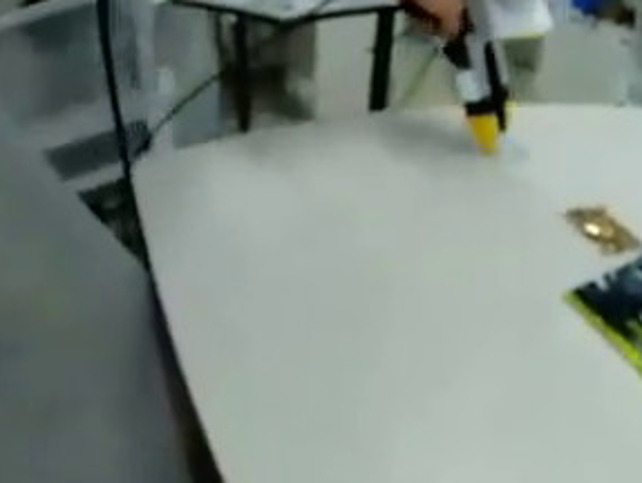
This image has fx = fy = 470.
point (587,128) depth from viewpoint - 58.9 centimeters
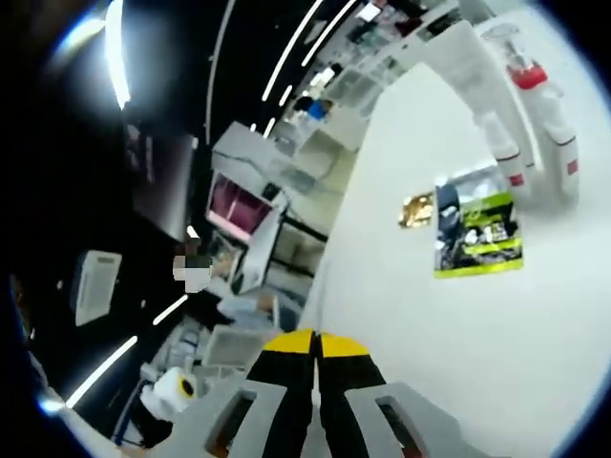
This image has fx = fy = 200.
point (264,164) depth from viewpoint - 401.8 centimeters
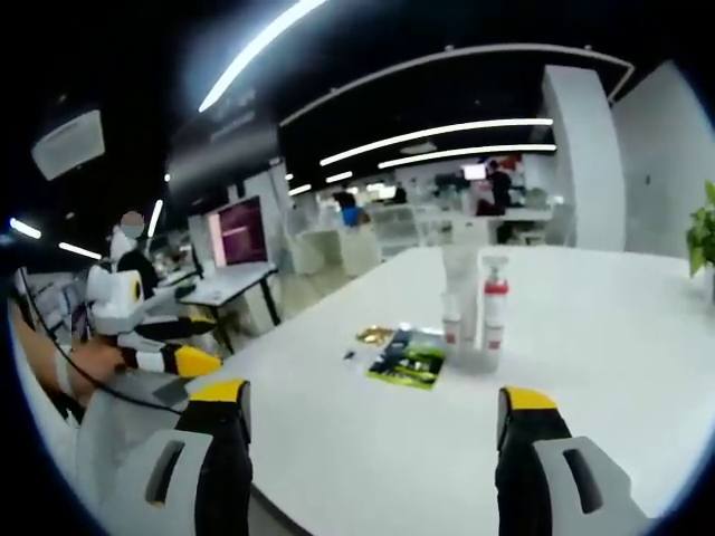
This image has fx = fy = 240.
point (324,257) depth from viewpoint - 379.8 centimeters
